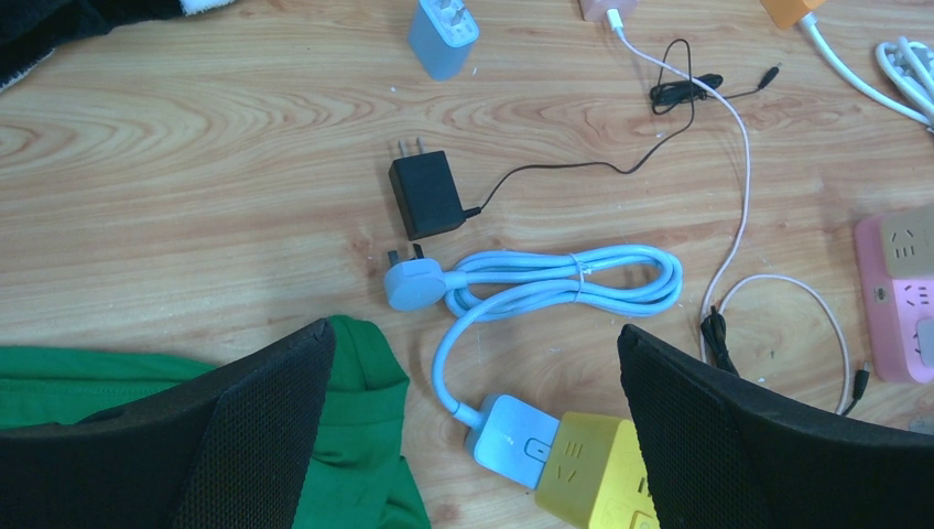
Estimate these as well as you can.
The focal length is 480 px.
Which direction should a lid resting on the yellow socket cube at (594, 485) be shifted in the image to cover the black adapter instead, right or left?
Left.
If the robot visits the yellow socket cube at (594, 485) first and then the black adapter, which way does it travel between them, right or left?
Left.
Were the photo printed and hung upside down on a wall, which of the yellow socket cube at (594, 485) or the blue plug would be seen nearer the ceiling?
The yellow socket cube.
